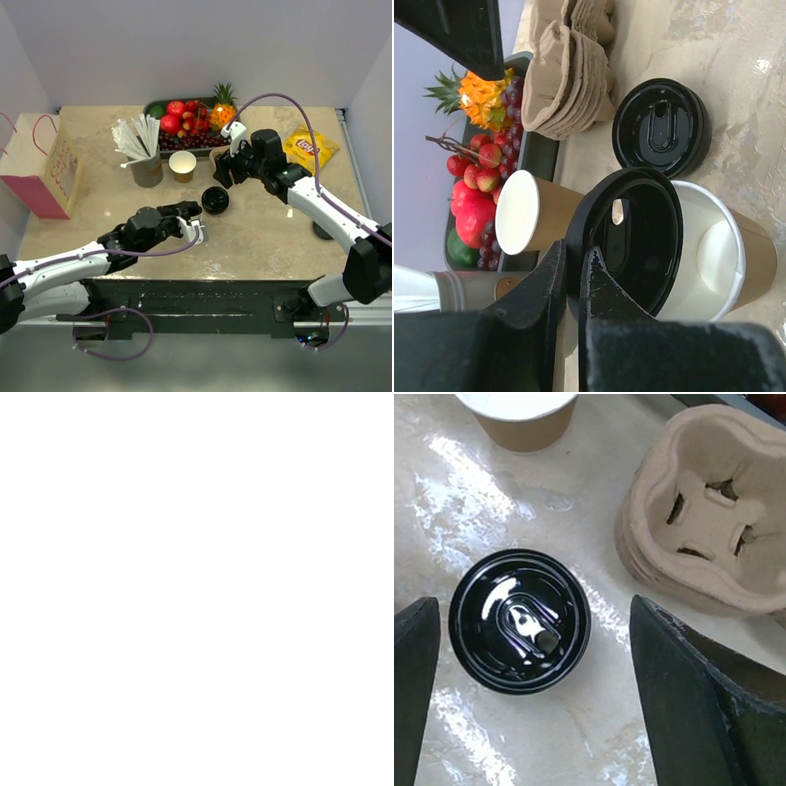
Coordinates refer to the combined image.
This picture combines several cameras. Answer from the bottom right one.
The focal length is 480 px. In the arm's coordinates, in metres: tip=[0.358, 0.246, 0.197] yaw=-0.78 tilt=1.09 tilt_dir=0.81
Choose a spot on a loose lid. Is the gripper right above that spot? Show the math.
Loose lid: at (519, 620)
Spot straight below the gripper: (546, 629)
Offset right in the picture: about -0.018 m
Offset up in the picture: about 0.005 m
Picture right, in the arm's axes = (cos(yaw), sin(yaw)) = (cos(-0.78), sin(-0.78)) = (0.711, -0.703)
Picture up, in the arm's axes = (-sin(yaw), cos(yaw)) = (0.703, 0.711)
Move = offset right * picture right + offset up * picture up = -0.018 * (0.711, -0.703) + 0.005 * (0.703, 0.711) = (-0.009, 0.016) m
Goal = tip + move = (0.358, 0.246) + (-0.009, 0.016) = (0.349, 0.262) m
Length of the move = sqrt((-0.009)^2 + 0.016^2) = 0.018 m
Lined up (within 0.02 m)? 0.018 < 0.02, so yes
